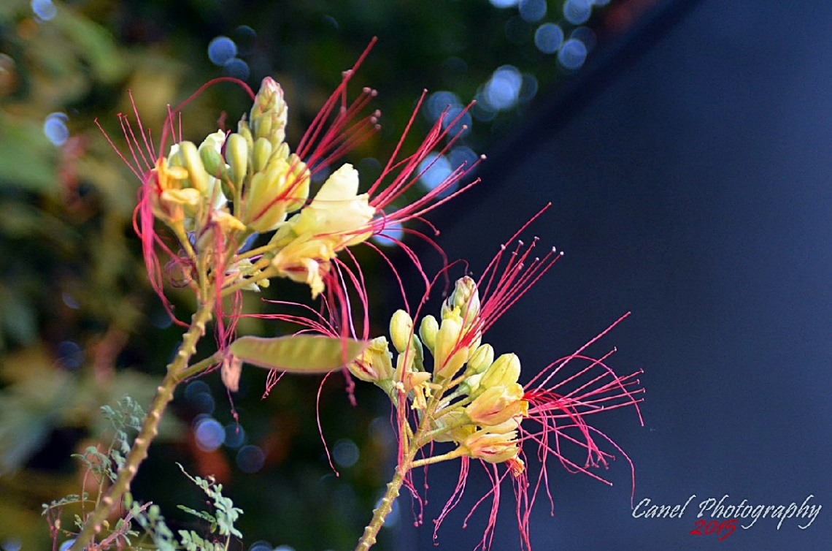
What distance is the yellow flower at pixel (337,211) from the camera at in millimetres? Leave out the unit.
385

What's the grasp width for the yellow flower at pixel (337,211) in millimetres? Leave out the unit.
29

How far away does the bumpy green stem at pixel (148,426) sit from the point where this was shot in millimetres? Leave out the unit.
322

Next: overall length of the green flower bud at pixel (266,197). I need it in millimetres. Leave out the unit.
28

I'm about to grab the green flower bud at pixel (266,197). How wide is it in millimetres? Leave out the unit.
15

